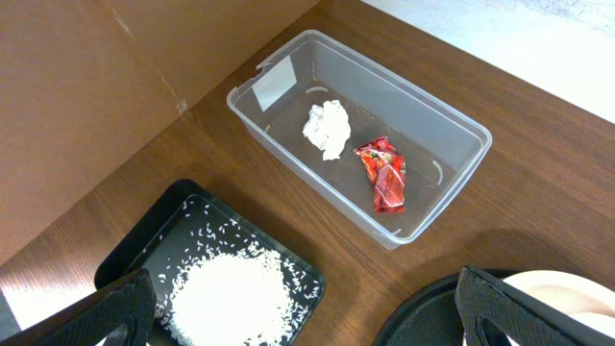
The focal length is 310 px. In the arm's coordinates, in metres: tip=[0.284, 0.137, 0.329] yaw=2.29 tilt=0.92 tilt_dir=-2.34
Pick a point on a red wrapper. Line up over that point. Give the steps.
Red wrapper: pixel (382, 160)
Where the gripper would land: (336, 318)
Gap right in the image ≈ 0.074 m
Gap up in the image ≈ 0.208 m
Image right, in the arm's axes = (cos(yaw), sin(yaw)) = (cos(2.29), sin(2.29)) = (-0.659, 0.752)
Image up, in the arm's axes = (-sin(yaw), cos(yaw)) = (-0.752, -0.659)
Move = gap right · image right + gap up · image up = 0.074 · (-0.659, 0.752) + 0.208 · (-0.752, -0.659) = (-0.205, -0.081) m
Target = tip + move = (0.284, 0.137) + (-0.205, -0.081) = (0.079, 0.056) m
Distance to move = √((-0.205)² + (-0.081)²) = 0.220 m
Lined up before the move (within 0.02 m)? 0.220 ≥ 0.02, so no
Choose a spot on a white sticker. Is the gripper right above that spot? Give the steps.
White sticker: pixel (279, 81)
Where the gripper would land: (336, 318)
Gap right in the image ≈ -0.080 m
Gap up in the image ≈ 0.345 m
Image right, in the arm's axes = (cos(yaw), sin(yaw)) = (cos(2.29), sin(2.29)) = (-0.659, 0.752)
Image up, in the arm's axes = (-sin(yaw), cos(yaw)) = (-0.752, -0.659)
Move = gap right · image right + gap up · image up = -0.080 · (-0.659, 0.752) + 0.345 · (-0.752, -0.659) = (-0.207, -0.288) m
Target = tip + move = (0.284, 0.137) + (-0.207, -0.288) = (0.077, -0.151) m
Distance to move = √((-0.207)² + (-0.288)²) = 0.355 m
Lined up (within 0.02 m)? 0.355 ≥ 0.02, so no
